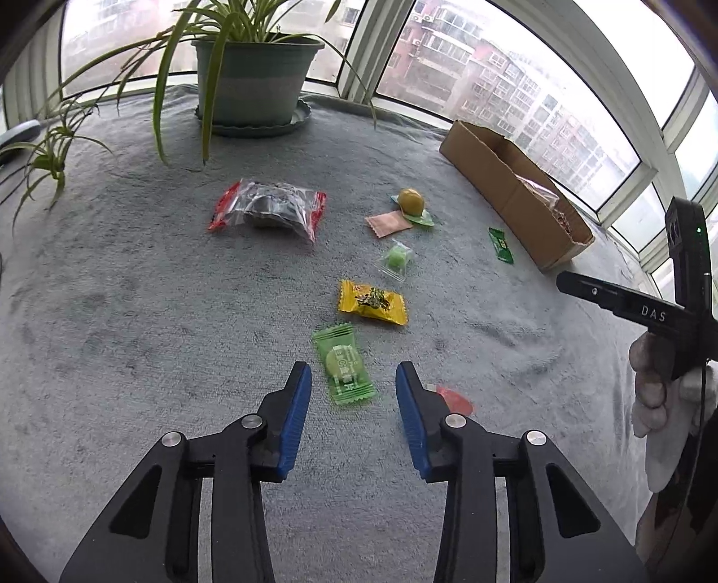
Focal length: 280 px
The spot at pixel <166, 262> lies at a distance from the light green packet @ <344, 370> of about 139 mm.
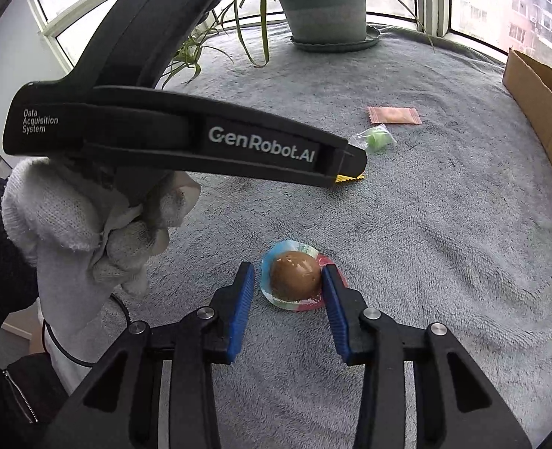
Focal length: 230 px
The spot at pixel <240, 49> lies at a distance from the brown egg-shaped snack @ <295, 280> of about 460 mm.
